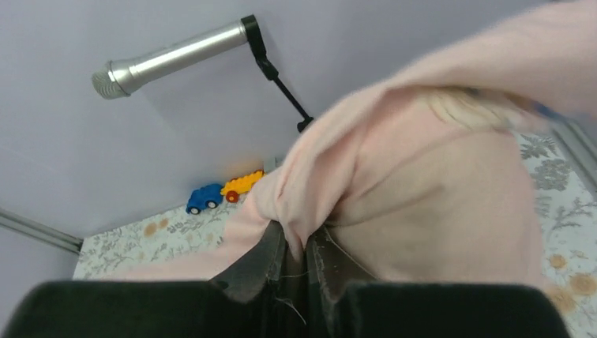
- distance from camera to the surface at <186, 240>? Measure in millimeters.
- 769 millimeters
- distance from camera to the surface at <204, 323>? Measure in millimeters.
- 31 millimeters
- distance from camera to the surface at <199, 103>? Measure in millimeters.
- 608 millimeters
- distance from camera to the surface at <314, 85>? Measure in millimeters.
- 607 millimeters
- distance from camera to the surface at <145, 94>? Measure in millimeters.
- 578 millimeters
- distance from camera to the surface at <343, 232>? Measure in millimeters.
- 137 millimeters
